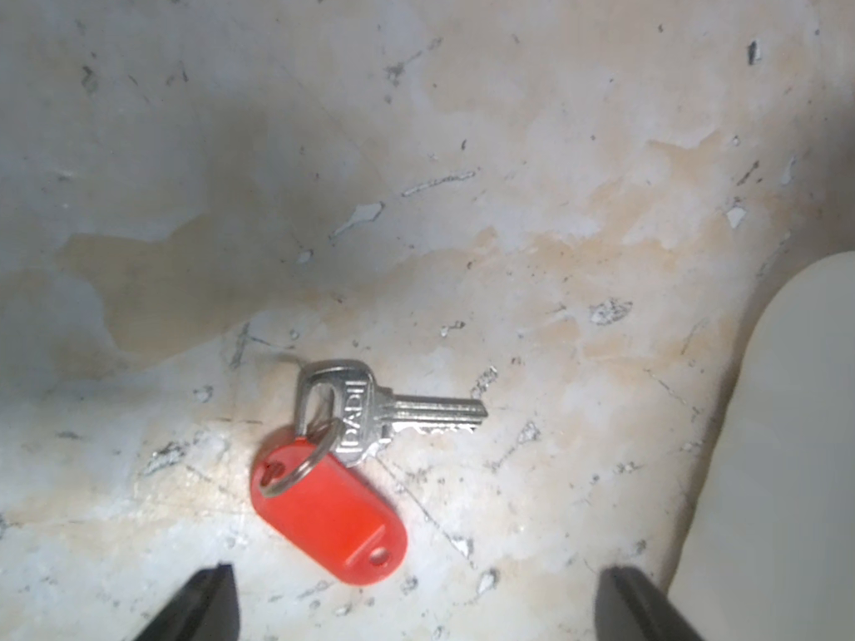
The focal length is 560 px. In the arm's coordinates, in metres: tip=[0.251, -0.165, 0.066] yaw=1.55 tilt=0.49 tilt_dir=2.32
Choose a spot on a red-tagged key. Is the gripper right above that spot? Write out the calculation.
Red-tagged key: pixel (329, 512)
Where the gripper would land: (362, 456)
Error right in the picture ≈ -0.010 m
Error up in the picture ≈ -0.011 m
Picture right, in the arm's axes = (cos(yaw), sin(yaw)) = (cos(1.55), sin(1.55)) = (0.021, 1.000)
Picture up, in the arm's axes = (-sin(yaw), cos(yaw)) = (-1.000, 0.021)
Move = error right · picture right + error up · picture up = -0.010 · (0.021, 1.000) + (-0.011) · (-1.000, 0.021) = (0.011, -0.010) m
New position = tip + move = (0.251, -0.165) + (0.011, -0.010) = (0.262, -0.175) m
Length of the move = √(0.011² + (-0.010)²) = 0.015 m
Lined up (within 0.02 m)? 0.015 < 0.02, so yes
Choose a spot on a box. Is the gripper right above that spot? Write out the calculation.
Box: pixel (822, 469)
Where the gripper would land: (362, 456)
Error right in the picture ≈ 0.113 m
Error up in the picture ≈ -0.005 m
Picture right, in the arm's axes = (cos(yaw), sin(yaw)) = (cos(1.55), sin(1.55)) = (0.021, 1.000)
Picture up, in the arm's axes = (-sin(yaw), cos(yaw)) = (-1.000, 0.021)
Move = error right · picture right + error up · picture up = 0.113 · (0.021, 1.000) + (-0.005) · (-1.000, 0.021) = (0.007, 0.113) m
New position = tip + move = (0.251, -0.165) + (0.007, 0.113) = (0.258, -0.052) m
Length of the move = √(0.007² + 0.113²) = 0.113 m
Lined up (within 0.02 m)? 0.113 ≥ 0.02, so no
